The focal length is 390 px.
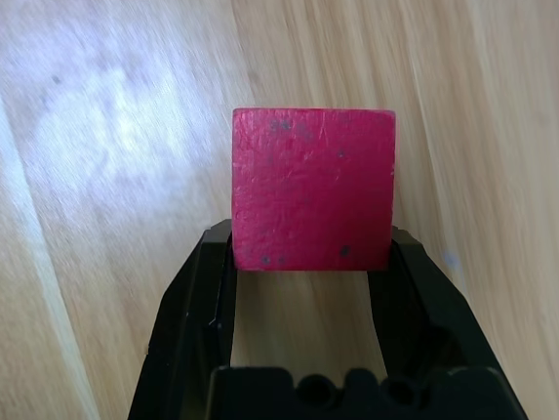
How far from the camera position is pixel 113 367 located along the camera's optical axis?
0.13 meters

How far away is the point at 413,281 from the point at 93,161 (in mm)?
109

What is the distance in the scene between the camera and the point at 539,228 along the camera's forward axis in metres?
0.15

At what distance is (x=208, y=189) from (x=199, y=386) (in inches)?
2.98

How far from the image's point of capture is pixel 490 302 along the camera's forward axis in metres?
0.15

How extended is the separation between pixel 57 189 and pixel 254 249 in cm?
7.9

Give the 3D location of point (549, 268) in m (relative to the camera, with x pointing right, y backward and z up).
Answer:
(0.104, -0.149, -0.022)

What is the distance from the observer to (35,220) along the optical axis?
0.13 meters

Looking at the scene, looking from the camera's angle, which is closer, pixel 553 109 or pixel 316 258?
pixel 316 258

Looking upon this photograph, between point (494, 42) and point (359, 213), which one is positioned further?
point (494, 42)

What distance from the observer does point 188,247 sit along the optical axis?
134mm

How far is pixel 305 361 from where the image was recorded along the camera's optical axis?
0.14 meters

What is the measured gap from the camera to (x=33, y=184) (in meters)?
0.13

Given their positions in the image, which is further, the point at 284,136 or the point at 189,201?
the point at 189,201

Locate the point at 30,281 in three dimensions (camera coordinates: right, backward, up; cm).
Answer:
(-8.6, -12.8, -2.5)

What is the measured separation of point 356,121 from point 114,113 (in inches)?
3.33

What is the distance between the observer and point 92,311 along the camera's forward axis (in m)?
0.13

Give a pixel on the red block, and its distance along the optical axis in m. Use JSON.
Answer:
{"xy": [312, 189], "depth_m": 0.097}
